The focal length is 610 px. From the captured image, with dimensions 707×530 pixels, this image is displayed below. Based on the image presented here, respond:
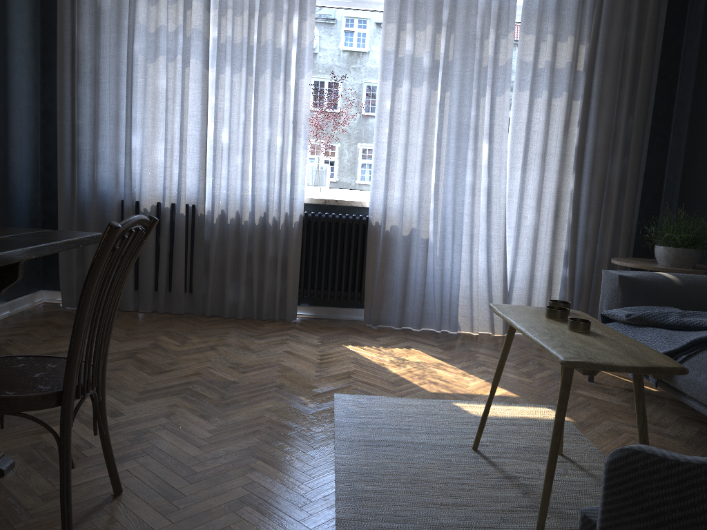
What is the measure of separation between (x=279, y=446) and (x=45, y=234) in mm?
1034

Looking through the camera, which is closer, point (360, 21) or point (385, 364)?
point (385, 364)

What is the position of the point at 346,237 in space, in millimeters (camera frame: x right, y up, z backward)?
(-49, 249, -4113)

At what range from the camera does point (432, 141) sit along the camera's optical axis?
3977 mm

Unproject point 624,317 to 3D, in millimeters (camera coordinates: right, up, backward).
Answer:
(1220, -191, -2757)

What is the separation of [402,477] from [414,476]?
4 cm

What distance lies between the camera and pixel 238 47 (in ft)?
12.7

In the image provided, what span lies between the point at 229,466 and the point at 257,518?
328 mm

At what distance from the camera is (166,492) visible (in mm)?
1793

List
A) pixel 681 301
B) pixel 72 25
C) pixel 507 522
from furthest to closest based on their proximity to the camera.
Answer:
1. pixel 72 25
2. pixel 681 301
3. pixel 507 522

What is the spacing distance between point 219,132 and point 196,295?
3.56 ft

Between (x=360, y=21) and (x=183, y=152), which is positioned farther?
(x=360, y=21)

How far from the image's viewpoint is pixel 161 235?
4.04 meters

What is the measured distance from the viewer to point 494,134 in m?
3.97

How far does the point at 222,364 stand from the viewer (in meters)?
3.08

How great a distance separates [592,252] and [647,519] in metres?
3.50

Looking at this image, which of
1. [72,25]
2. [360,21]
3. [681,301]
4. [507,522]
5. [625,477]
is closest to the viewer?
[625,477]

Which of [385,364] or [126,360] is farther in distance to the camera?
[385,364]

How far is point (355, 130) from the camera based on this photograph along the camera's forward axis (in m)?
4.38

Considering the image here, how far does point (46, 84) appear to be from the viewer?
4.05 m

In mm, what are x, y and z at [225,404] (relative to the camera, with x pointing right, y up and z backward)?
(-530, -536, -2535)

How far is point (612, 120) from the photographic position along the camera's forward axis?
3996mm

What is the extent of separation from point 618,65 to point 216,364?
3121mm
